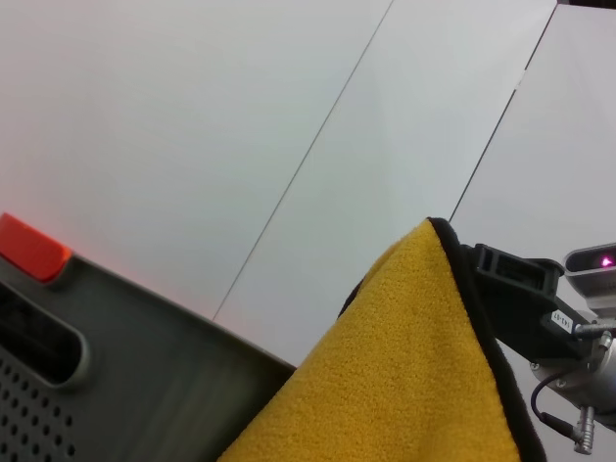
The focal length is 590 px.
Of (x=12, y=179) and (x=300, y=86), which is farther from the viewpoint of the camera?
(x=300, y=86)

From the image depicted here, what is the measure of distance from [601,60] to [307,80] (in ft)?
2.129

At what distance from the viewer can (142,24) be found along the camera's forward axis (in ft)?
1.585

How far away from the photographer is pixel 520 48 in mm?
1049

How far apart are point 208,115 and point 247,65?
67mm

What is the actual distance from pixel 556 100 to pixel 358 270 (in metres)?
0.496

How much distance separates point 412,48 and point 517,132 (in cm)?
33.1

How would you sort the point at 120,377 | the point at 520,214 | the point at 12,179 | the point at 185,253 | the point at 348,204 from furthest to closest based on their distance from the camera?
the point at 520,214 > the point at 348,204 > the point at 185,253 > the point at 12,179 > the point at 120,377

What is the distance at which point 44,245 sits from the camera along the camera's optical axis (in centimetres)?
34.1

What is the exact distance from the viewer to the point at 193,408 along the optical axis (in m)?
0.285

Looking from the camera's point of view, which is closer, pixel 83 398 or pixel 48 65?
pixel 83 398

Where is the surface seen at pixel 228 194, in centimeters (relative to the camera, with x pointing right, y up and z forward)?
(-8.1, 3.7, 60.5)

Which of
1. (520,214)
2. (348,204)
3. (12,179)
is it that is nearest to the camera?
(12,179)

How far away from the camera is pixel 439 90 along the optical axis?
87.7 centimetres

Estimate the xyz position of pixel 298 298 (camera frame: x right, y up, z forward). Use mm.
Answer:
(-12, -83, 734)

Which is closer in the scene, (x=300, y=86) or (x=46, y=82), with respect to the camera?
(x=46, y=82)

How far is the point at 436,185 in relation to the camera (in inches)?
37.00

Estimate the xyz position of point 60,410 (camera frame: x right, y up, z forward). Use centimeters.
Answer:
(-12.2, -8.9, 29.6)

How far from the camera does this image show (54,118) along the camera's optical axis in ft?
1.465

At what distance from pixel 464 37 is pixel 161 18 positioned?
54.3 cm

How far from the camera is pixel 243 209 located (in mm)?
627

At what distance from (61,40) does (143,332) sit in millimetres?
257

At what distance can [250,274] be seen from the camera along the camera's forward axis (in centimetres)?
65.8
